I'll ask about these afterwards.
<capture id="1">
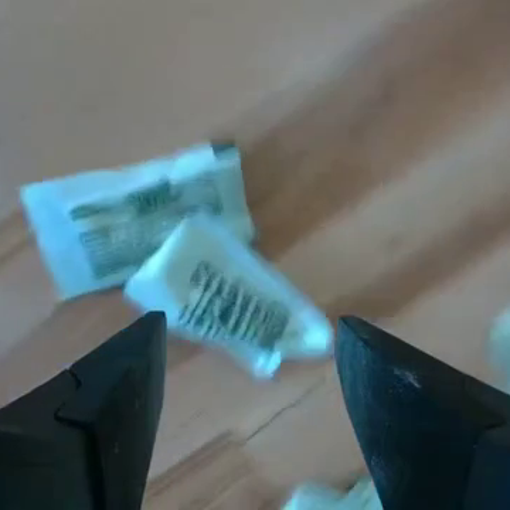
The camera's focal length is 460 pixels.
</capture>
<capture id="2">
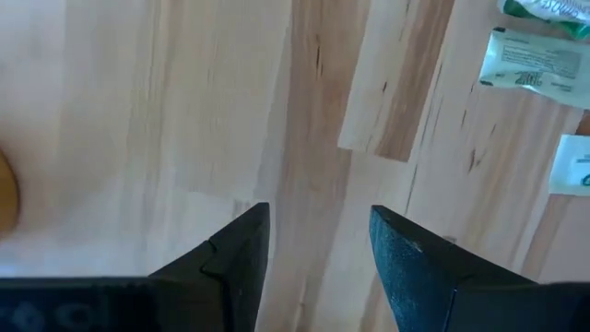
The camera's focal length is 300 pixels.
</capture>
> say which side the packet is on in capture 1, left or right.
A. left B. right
A
